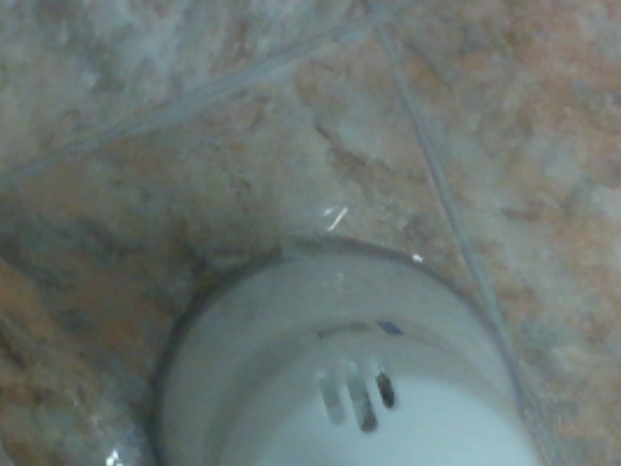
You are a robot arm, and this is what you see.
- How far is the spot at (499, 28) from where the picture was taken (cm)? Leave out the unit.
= 53.9
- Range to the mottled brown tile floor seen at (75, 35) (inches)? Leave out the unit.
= 20.9
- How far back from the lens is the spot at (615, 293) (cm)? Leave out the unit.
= 54.6
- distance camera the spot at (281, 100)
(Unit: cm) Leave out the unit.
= 53.7
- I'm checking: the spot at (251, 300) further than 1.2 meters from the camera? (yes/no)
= No
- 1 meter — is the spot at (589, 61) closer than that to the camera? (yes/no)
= Yes
